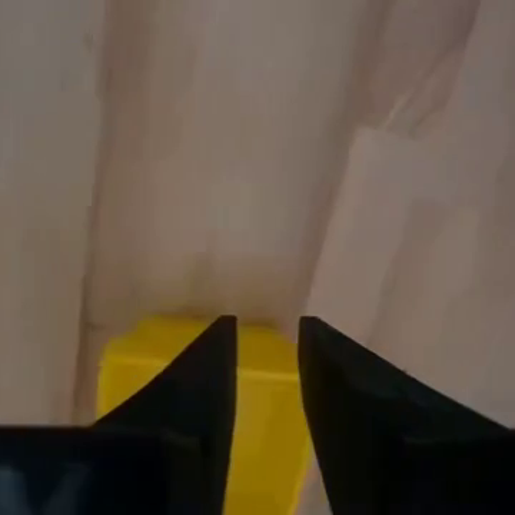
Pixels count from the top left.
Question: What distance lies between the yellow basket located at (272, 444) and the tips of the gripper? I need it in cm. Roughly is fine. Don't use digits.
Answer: Twenty-two centimetres.

